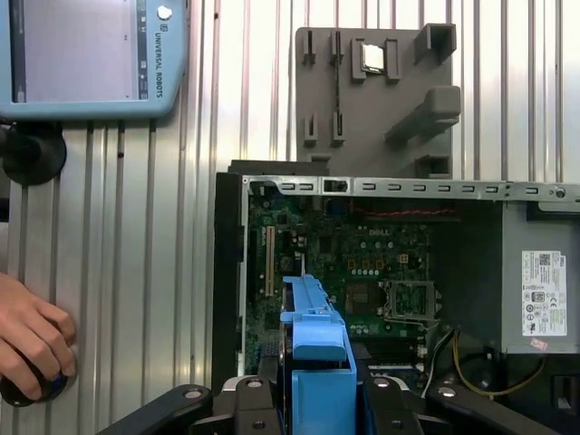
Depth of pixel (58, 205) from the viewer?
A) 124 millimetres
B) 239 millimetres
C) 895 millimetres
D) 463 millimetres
D
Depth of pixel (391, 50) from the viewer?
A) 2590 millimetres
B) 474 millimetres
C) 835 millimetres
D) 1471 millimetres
B
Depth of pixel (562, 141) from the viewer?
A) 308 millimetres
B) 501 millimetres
B
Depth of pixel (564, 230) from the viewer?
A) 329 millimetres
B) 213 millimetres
A
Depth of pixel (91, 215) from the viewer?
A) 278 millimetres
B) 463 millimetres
B
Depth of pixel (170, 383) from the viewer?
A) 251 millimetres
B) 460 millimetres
B
